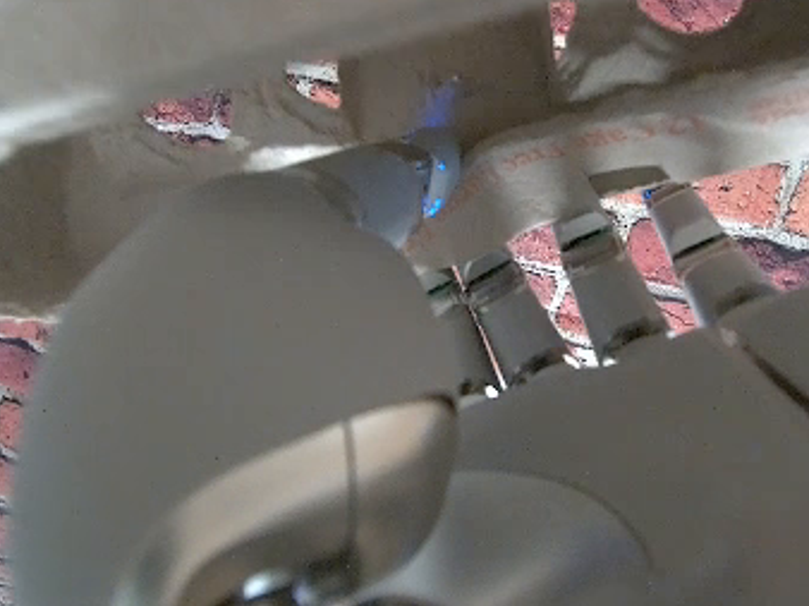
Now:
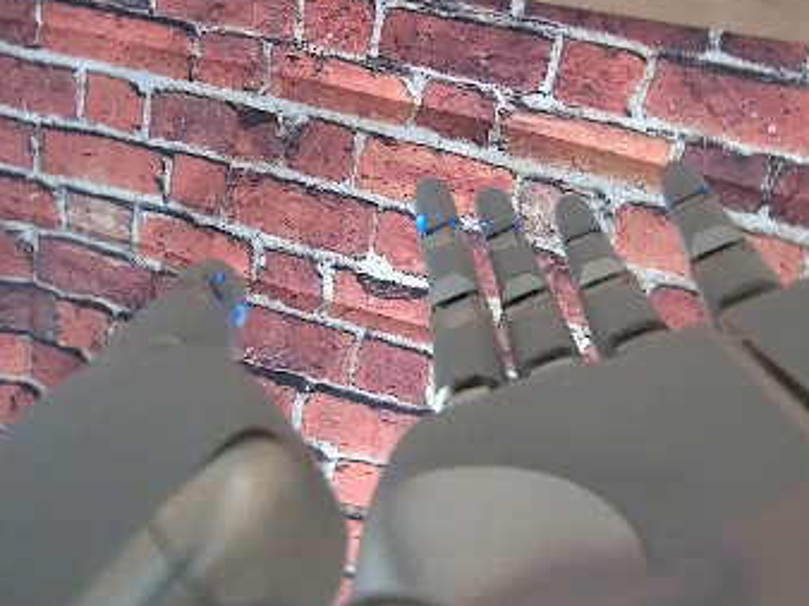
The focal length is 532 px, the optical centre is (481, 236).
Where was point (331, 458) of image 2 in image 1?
hidden
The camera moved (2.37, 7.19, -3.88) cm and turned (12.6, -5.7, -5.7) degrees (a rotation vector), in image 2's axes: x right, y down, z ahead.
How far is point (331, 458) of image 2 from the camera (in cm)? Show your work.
In image 1: hidden, so can't triangulate
Depth by eye ≈ 62.5 cm
